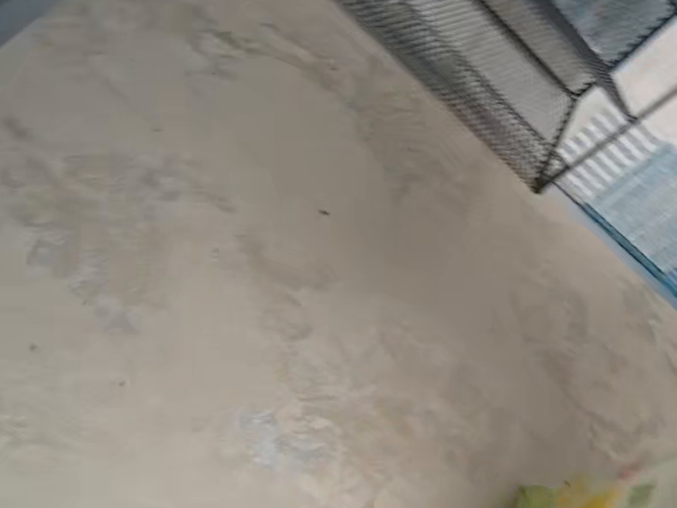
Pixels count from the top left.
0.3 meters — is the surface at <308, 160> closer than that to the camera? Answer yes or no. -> No
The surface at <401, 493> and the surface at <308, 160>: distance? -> About 0.25 meters
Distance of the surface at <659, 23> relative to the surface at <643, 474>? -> About 0.37 meters
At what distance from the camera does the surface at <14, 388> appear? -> About 0.35 meters
